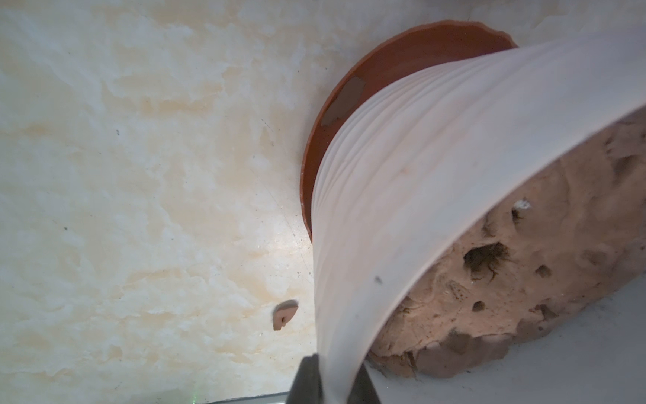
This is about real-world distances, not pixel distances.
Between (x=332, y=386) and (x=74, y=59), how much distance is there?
9.03 inches

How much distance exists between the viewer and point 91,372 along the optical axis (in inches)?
10.77

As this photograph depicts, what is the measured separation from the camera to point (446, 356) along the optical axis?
149mm

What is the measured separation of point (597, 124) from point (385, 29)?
0.165 metres

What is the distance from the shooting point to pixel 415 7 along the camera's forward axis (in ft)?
0.576

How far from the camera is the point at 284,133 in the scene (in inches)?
7.77

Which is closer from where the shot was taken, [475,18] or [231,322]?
[475,18]

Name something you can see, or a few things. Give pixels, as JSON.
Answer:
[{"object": "ceramic pot", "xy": [403, 170]}]

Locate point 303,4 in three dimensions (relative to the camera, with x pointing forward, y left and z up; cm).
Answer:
(16.8, 1.3, 11.9)

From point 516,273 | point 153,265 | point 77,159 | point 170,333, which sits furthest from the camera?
point 170,333

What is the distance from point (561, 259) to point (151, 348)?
1.208 feet

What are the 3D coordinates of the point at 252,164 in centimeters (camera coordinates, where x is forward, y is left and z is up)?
(20.4, 5.7, 2.7)

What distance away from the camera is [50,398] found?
0.932ft

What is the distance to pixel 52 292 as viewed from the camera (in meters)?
0.226

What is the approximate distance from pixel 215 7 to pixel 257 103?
0.184ft

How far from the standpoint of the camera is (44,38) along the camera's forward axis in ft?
0.514

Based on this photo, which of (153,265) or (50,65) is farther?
(153,265)

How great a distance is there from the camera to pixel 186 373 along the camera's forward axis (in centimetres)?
29.3
